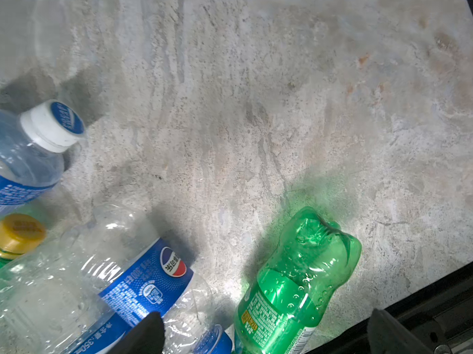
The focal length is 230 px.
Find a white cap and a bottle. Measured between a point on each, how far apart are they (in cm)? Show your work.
White cap: pixel (52, 124), depth ≈ 15.8 cm
Bottle: pixel (310, 266), depth ≈ 16.5 cm
Difference across the image ≈ 20.1 cm
Depth difference = 16.5 − 15.8 = 0.7 cm
Distance = √(difference across the image² + depth difference²) = √(20.1² + 0.7²) = 20.1 cm
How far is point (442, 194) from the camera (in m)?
0.215
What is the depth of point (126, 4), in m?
0.190
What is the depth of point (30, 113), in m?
0.157
